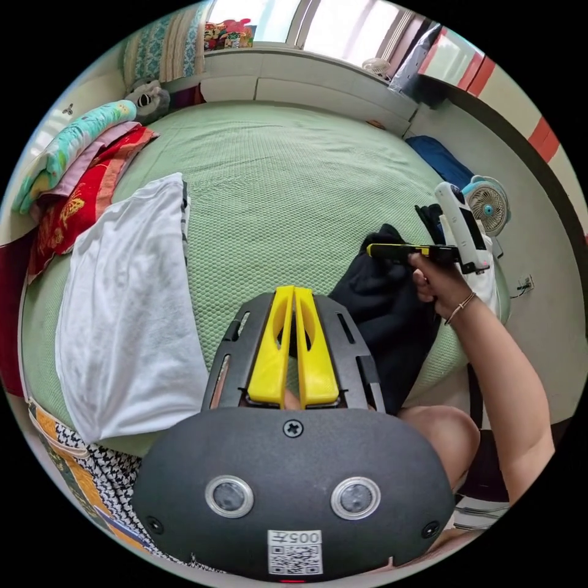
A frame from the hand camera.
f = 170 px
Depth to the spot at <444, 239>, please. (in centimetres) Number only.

35.1

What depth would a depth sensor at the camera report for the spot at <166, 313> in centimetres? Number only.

17.8

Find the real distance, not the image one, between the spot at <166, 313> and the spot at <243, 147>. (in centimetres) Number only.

52.6

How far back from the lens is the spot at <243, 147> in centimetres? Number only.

39.2

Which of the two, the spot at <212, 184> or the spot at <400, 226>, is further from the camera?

spot at <400, 226>

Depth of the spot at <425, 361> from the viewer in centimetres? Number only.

28.6

